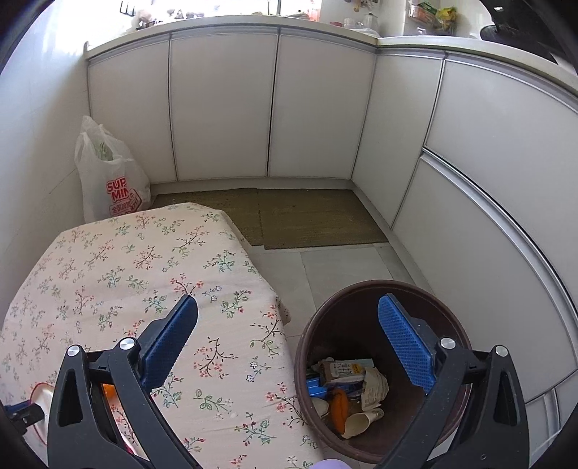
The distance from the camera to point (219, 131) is 781 millimeters.
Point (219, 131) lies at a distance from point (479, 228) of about 914 millimeters.
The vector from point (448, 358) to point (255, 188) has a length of 1023 millimeters.
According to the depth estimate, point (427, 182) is 549 millimeters from the camera.
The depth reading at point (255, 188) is 1019 millimeters.
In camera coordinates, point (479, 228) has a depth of 378 millimeters.
